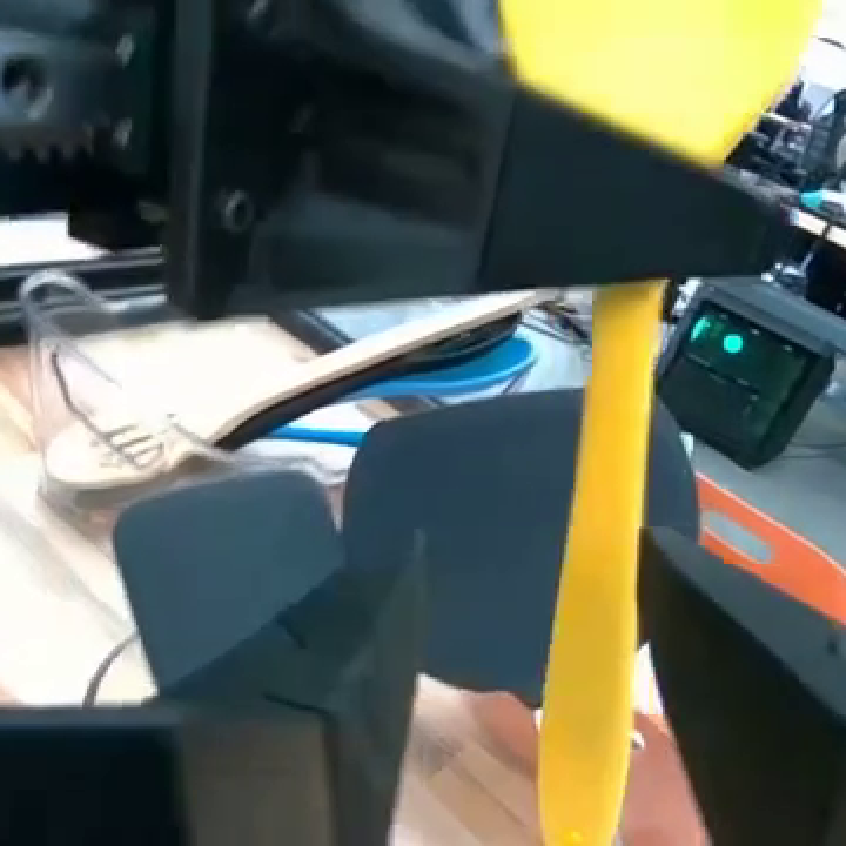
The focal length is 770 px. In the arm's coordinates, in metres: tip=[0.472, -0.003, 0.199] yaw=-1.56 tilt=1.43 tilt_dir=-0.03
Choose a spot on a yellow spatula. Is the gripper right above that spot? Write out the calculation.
Yellow spatula: pixel (673, 66)
Going straight down, the gripper lands: below the image
Offset right in the image ~ -0.001 m
Offset up in the image ~ 0.025 m
Image right, in the arm's axes = (cos(yaw), sin(yaw)) = (cos(-1.56), sin(-1.56)) = (0.011, -1.000)
Image up, in the arm's axes = (-sin(yaw), cos(yaw)) = (1.000, 0.011)
Move = offset right * image right + offset up * image up = -0.001 * (0.011, -1.000) + 0.025 * (1.000, 0.011) = (0.025, 0.001) m
Target = tip + move = (0.472, -0.003) + (0.025, 0.001) = (0.497, -0.002) m
Distance to move = sqrt(0.025**2 + 0.001**2) = 0.025 m
Lined up (within 0.02 m)? 0.025 >= 0.02, so no
